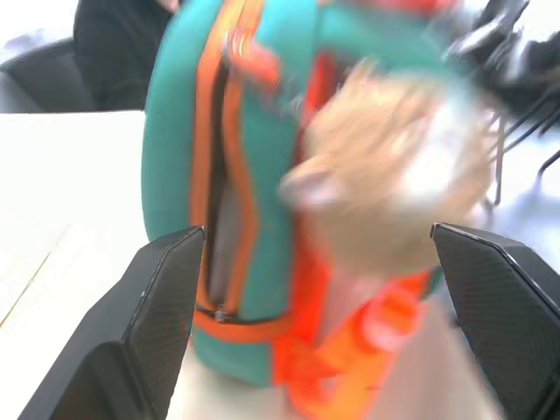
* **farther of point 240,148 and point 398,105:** point 240,148
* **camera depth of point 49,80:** 812 mm
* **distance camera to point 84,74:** 876 mm
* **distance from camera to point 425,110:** 117 mm
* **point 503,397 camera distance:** 70 mm
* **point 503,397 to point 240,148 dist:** 114 mm
